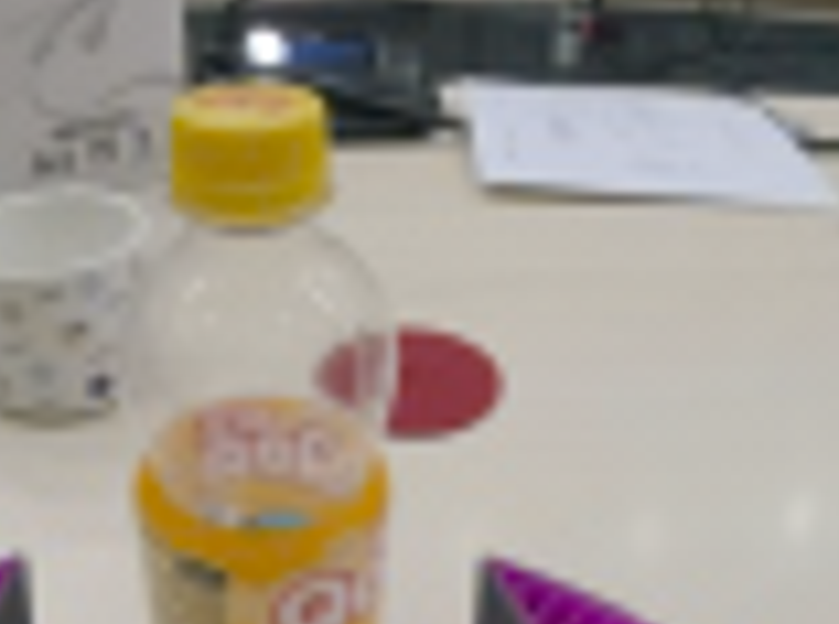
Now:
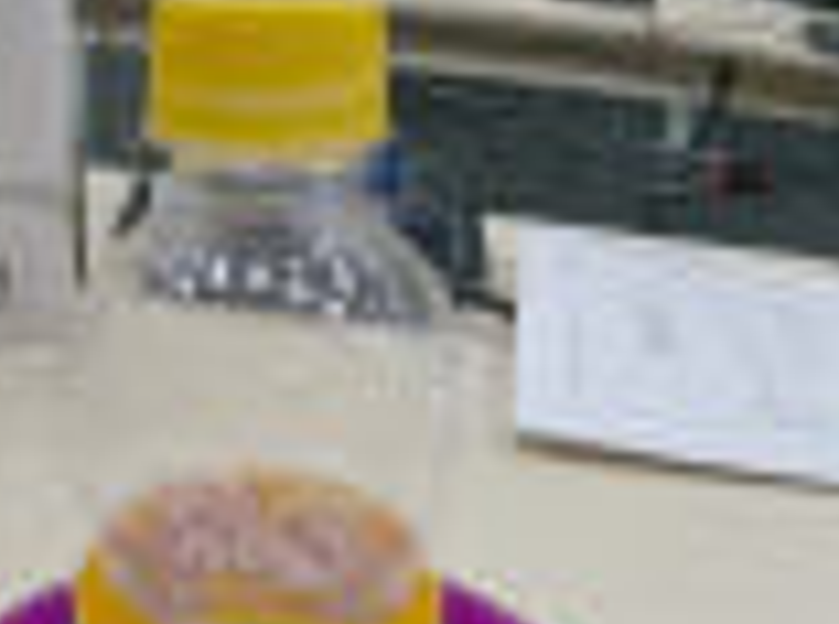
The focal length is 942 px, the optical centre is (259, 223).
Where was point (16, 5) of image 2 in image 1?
out of view
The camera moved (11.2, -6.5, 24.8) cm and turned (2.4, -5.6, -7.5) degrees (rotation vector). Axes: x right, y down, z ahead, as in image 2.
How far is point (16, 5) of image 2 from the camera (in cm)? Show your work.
Same point in image 1: out of view, so can't triangulate
Depth by eye ≈ 38.3 cm
